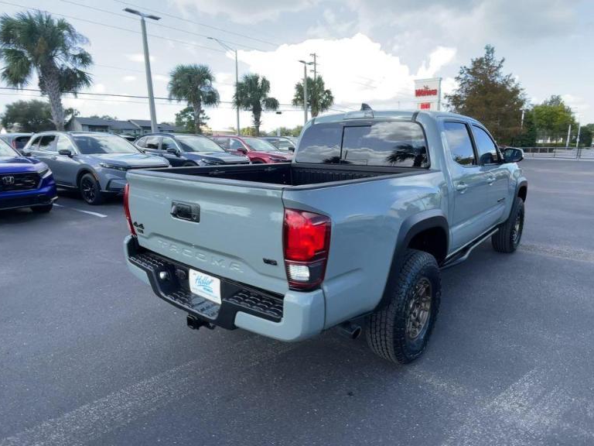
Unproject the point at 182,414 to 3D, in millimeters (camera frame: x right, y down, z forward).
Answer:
(-679, 1140, 2510)

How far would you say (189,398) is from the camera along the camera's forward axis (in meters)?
2.67

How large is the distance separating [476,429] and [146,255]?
2576 millimetres

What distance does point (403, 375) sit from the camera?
2.83 metres

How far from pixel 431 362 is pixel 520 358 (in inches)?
26.8

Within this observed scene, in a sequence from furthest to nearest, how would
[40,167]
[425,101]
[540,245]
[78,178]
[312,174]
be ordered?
[425,101] → [78,178] → [40,167] → [540,245] → [312,174]

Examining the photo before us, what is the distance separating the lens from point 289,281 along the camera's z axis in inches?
87.0

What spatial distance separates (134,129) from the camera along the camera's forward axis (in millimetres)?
73283

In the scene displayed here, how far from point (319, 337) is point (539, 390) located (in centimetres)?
163

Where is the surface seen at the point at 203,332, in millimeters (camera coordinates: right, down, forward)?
(-790, 928, 3561)

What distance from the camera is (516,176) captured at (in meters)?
5.45

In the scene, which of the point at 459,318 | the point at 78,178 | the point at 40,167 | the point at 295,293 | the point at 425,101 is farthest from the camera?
the point at 425,101

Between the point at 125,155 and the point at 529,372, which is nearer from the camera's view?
the point at 529,372

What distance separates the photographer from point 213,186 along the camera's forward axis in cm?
245

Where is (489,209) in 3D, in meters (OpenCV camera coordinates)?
(2.20, -0.15, 4.55)

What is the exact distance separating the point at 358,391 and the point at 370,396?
9 centimetres

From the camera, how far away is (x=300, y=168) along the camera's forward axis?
445 cm

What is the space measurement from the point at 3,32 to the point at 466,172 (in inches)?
1139

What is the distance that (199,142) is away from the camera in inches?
519

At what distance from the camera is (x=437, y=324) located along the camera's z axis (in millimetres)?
3583

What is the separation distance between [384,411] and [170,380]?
1.44 metres

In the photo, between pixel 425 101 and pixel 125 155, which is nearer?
pixel 125 155

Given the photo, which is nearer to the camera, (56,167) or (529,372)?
(529,372)
